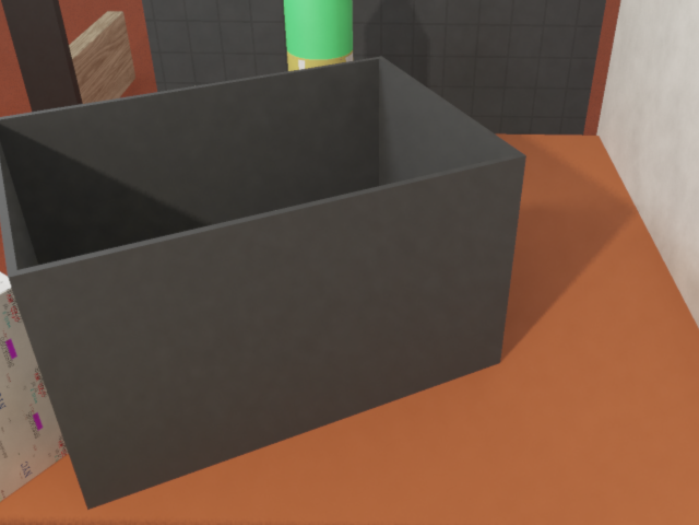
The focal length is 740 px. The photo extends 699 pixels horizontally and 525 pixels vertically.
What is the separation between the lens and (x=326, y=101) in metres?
0.775

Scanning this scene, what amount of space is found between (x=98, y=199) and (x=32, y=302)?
0.272 meters

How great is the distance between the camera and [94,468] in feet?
1.853

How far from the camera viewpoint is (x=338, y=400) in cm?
63.9

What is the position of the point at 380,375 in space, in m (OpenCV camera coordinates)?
(0.027, 0.098, 0.645)

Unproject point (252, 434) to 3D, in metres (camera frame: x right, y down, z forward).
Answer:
(-0.079, 0.142, 0.617)

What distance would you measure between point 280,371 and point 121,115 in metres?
0.289

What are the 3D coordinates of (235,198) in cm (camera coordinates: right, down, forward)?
(-12.0, -6.7, 79.0)

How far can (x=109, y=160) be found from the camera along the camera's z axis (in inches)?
28.09

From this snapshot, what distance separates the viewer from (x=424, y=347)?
2.133ft

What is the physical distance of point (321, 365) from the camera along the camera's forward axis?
1.998 ft

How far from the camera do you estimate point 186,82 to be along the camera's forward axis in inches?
50.83

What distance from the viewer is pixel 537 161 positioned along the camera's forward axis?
1058 millimetres

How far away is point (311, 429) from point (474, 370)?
0.165 meters

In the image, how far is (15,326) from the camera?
548mm

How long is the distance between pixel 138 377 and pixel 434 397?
10.53 inches

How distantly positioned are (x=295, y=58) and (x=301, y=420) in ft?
1.738
